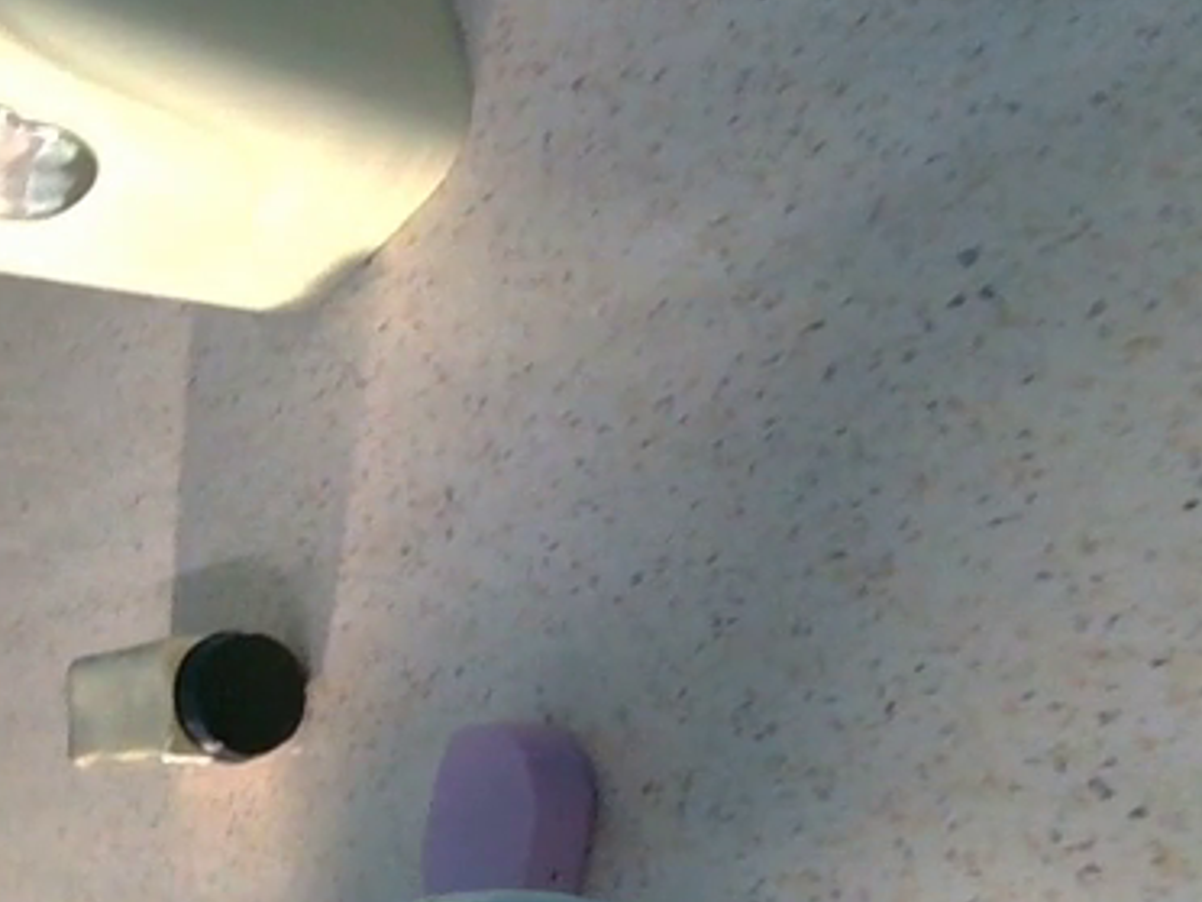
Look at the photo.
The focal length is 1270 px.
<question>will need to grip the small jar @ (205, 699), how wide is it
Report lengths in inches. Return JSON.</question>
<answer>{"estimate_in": 1.6}</answer>
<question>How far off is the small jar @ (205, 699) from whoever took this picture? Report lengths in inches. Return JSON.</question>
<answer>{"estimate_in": 15.9}</answer>
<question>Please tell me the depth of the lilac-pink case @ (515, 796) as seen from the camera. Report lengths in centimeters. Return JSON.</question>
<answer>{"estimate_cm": 31.0}</answer>
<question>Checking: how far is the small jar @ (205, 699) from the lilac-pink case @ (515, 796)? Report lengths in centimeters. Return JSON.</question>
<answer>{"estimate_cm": 13.6}</answer>
